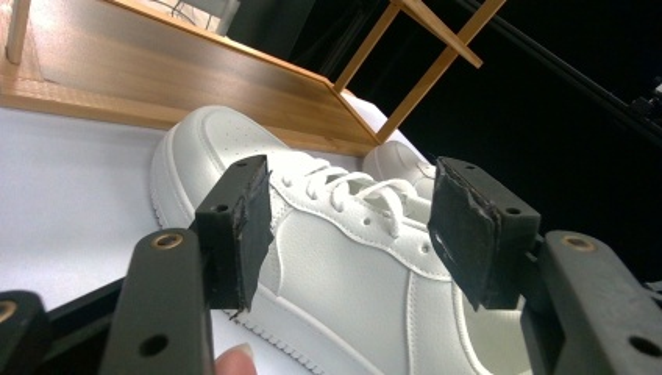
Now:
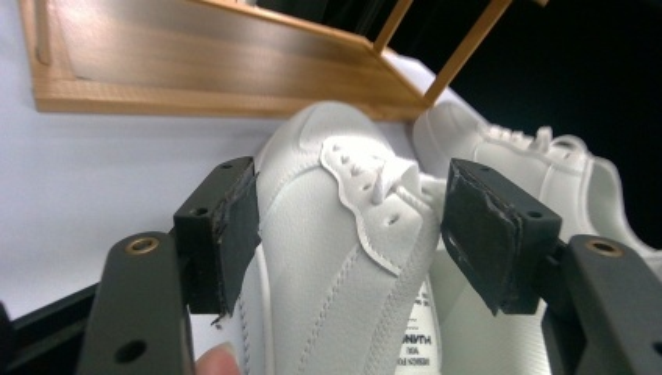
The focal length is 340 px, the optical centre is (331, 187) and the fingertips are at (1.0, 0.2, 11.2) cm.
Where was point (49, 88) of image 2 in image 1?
[16, 86]
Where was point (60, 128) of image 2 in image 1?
[24, 125]
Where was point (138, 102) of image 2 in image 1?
[104, 109]
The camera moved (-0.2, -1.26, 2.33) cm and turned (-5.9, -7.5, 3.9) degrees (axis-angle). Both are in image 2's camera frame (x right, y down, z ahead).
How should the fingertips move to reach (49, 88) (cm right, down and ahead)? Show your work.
Same point in image 1: (16, 86)
Lens distortion: small
With the camera's turn undone = (16, 86) rotated by (5.9, 7.5, -3.9) degrees = (76, 78)
Disparity in x = 76 - 49 = 27 px
Pixels from centre = 76 - 331 = -255 px
Depth = (focal length * move right - pixels from centre * move ahead) / disparity = (340 * (-0.2) - (-255) * 2.33) / 27 = (-68 - (-594.15)) / 27 = 526.15 / 27 = 19.5 cm
Right of the camera: about -16.4 cm
Down from the camera: about -5.8 cm
Offset = (right, down, depth) - fingertips = (-16.4, -5.8, 19.5) - (1.0, 0.2, 11.2) = (-17.4, -6.0, 8.3) cm
Would the fingertips close on that exact spot? no
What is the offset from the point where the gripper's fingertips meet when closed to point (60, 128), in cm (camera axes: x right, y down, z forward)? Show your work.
Same point in image 1: (24, 125)
Lens distortion: small
With the camera's turn undone = (24, 125) rotated by (5.9, 7.5, -3.9) degrees = (87, 114)
Disparity in x = 87 - 60 = 27 px
Pixels from centre = 87 - 331 = -244 px
Depth = (focal length * move right - pixels from centre * move ahead) / disparity = (340 * (-0.2) - (-244) * 2.33) / 27 = (-68 - (-568.52)) / 27 = 500.52 / 27 = 18.5 cm
Right of the camera: about -14.9 cm
Down from the camera: about -3.3 cm
Offset = (right, down, depth) - fingertips = (-14.9, -3.3, 18.5) - (1.0, 0.2, 11.2) = (-15.9, -3.5, 7.3) cm
Would the fingertips close on that exact spot? no
